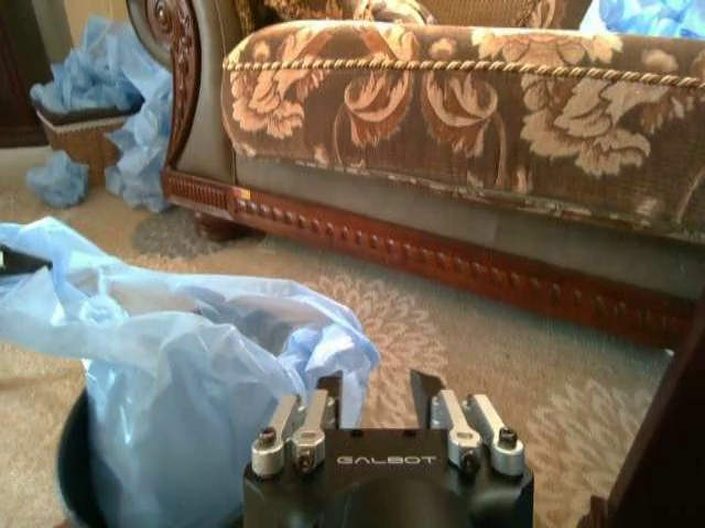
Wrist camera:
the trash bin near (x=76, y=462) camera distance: 304 mm
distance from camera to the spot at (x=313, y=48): 727 mm
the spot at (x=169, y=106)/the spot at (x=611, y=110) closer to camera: The spot at (x=611, y=110)
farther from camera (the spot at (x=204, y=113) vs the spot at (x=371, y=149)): The spot at (x=204, y=113)
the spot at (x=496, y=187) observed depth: 637 mm
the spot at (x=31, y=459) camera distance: 570 mm
